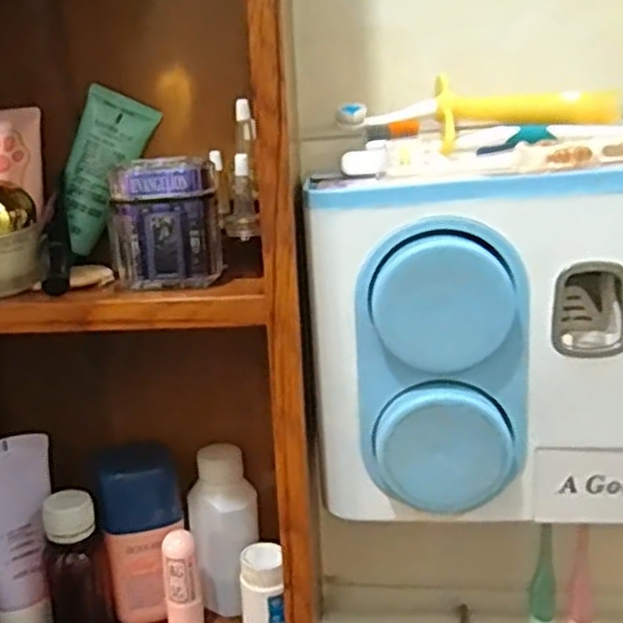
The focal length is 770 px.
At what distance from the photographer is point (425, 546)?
1.756 ft

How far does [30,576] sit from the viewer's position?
0.452 m

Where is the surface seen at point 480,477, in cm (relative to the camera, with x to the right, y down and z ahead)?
(8.0, 8.1, 39.5)

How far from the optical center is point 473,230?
1.239 ft

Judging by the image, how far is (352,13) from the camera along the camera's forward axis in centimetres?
44.4

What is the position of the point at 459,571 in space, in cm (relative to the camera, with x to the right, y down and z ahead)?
(9.5, 17.2, 53.0)

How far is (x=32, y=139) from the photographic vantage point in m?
0.430

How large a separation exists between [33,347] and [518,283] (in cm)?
29.3

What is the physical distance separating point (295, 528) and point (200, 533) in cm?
9.6

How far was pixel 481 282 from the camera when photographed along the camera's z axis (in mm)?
373

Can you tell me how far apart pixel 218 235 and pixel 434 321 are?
0.117m

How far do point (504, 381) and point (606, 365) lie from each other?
0.159 feet

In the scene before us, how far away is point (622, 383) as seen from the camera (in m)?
0.394

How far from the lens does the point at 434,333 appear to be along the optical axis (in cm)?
37.8

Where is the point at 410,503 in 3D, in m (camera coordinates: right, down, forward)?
(0.048, 0.097, 0.402)

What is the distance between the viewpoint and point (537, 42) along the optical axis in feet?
1.464

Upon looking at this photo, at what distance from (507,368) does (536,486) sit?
0.069 m
